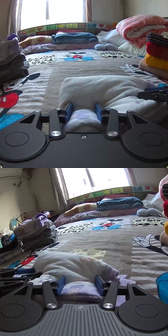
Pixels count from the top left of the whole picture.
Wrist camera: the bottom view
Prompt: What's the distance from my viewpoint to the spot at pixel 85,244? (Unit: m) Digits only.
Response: 0.391

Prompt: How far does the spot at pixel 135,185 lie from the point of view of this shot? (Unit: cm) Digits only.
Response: 111.1

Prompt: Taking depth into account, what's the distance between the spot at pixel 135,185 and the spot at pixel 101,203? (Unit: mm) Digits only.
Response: 786

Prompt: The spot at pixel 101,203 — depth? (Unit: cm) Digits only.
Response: 109.2

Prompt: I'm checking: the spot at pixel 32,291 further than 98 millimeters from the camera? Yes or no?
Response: No

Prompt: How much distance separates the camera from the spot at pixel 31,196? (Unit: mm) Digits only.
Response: 1907

